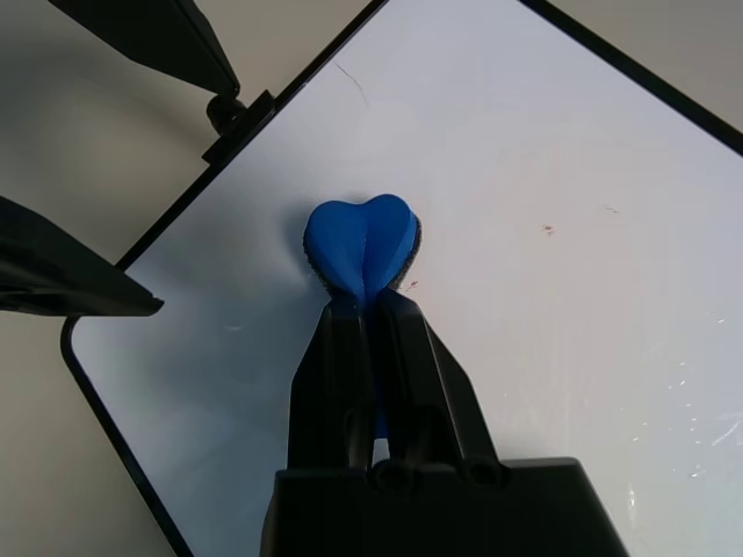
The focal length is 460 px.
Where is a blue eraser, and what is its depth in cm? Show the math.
Position in the image: (361, 239)
Opposite edges: (318, 275), (406, 203)
Apparent size = √((406 − 318)² + (275 − 203)²) = 114 px
Physical size ≈ 3.7 cm
Depth = focal length × physical size / apparent size = 460 × 3.7 / 114 = 14.9 cm
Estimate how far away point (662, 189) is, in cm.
16.5
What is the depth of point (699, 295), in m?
0.157
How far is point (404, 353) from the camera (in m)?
0.099
